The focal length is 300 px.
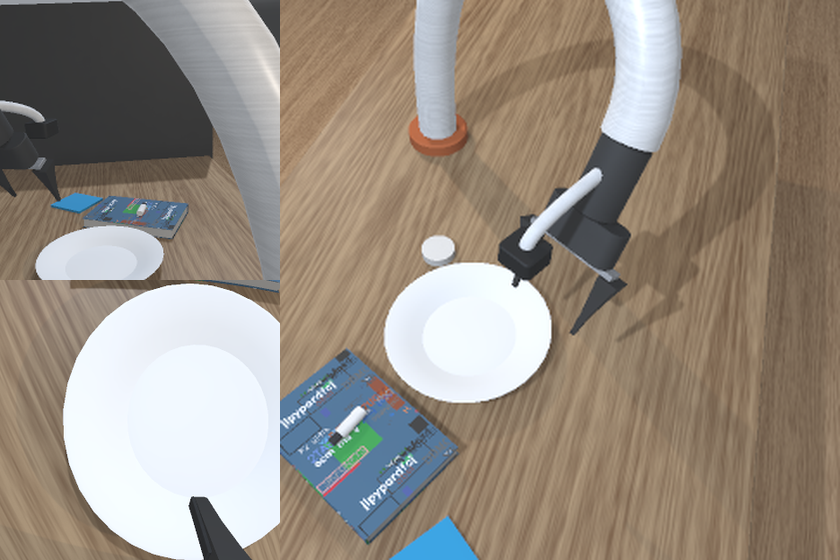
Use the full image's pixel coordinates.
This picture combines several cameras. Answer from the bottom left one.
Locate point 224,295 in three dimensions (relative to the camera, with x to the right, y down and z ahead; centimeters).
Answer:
(6.6, -9.3, 20.5)

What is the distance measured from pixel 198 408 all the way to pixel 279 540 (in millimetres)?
141

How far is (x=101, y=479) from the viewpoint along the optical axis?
191 millimetres

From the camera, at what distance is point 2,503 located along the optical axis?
7.63 inches

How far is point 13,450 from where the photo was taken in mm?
197

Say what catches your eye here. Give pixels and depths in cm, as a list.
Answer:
- plate (190,418): 21.4 cm

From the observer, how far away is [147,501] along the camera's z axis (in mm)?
201

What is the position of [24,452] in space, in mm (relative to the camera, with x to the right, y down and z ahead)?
(-81, 24, 198)

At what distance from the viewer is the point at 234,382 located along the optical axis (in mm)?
220

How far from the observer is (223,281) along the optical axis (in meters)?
0.226

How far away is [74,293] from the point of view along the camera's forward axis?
0.679 ft

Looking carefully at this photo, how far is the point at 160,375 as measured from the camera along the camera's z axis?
0.692ft
